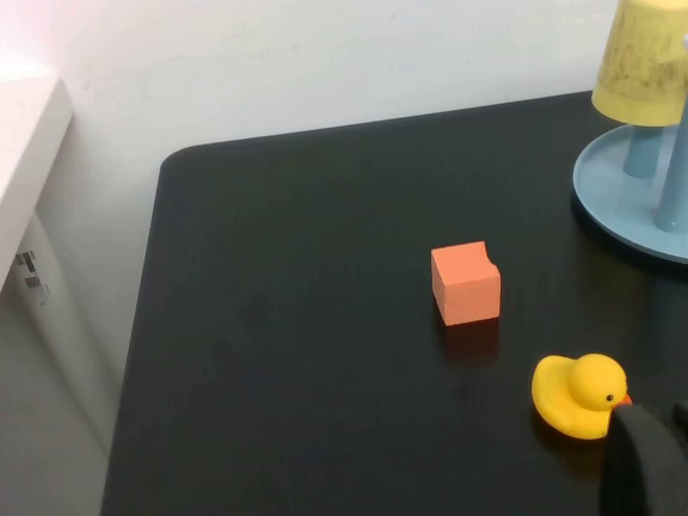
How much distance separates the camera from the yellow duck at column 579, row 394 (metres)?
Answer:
0.382m.
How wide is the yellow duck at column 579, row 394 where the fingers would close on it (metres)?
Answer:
0.050m.
